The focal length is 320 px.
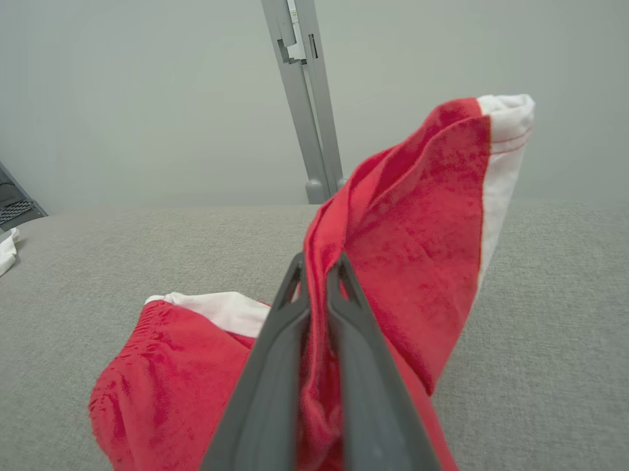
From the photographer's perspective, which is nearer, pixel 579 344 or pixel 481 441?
pixel 481 441

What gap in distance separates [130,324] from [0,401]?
0.112 m

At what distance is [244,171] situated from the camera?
71.5 cm

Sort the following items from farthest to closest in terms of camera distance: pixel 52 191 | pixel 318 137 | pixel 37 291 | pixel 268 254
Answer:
1. pixel 52 191
2. pixel 318 137
3. pixel 37 291
4. pixel 268 254

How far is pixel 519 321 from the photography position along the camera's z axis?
0.216 meters

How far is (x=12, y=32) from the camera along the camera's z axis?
0.629 metres

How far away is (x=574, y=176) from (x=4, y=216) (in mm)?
2223

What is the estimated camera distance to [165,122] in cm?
68.2

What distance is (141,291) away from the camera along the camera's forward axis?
0.310m

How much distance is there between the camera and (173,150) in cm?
72.9

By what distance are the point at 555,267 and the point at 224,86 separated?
58.0 cm

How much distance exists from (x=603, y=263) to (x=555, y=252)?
0.101ft

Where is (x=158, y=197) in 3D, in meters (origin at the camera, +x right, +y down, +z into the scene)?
(-0.411, -0.099, 0.846)

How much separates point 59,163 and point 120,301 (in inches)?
31.38

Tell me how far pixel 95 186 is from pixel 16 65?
0.324 metres

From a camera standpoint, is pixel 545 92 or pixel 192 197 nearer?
pixel 545 92

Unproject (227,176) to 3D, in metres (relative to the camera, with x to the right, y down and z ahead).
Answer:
(-0.198, -0.135, 0.737)

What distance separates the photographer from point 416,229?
126mm

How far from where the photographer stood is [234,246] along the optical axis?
1.116 feet

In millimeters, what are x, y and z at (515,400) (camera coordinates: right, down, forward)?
(112, 92, 180)

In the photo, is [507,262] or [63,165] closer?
[507,262]

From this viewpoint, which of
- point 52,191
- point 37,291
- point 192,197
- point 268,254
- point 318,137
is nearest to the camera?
point 268,254

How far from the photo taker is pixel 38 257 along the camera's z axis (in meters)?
0.414
